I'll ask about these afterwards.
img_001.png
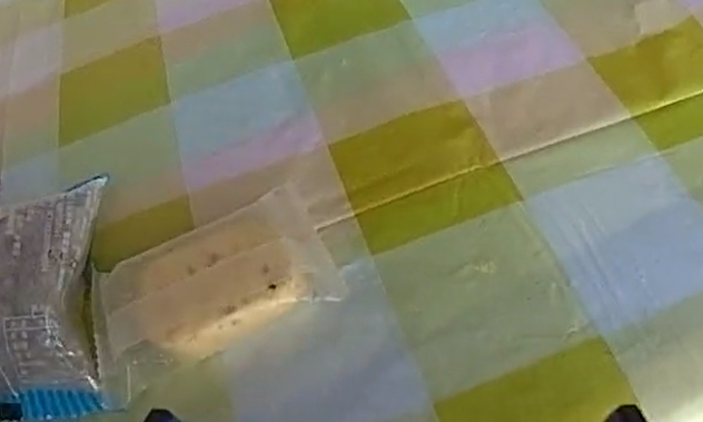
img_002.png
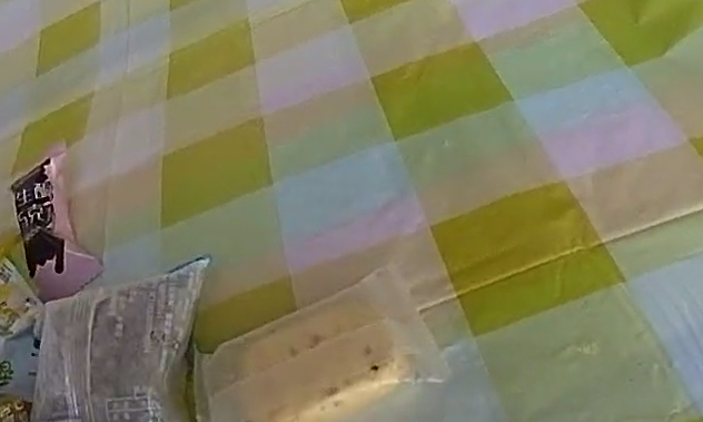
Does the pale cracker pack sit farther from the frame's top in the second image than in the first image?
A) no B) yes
B
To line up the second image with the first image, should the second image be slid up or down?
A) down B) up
B
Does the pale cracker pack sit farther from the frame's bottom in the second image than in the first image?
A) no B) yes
A
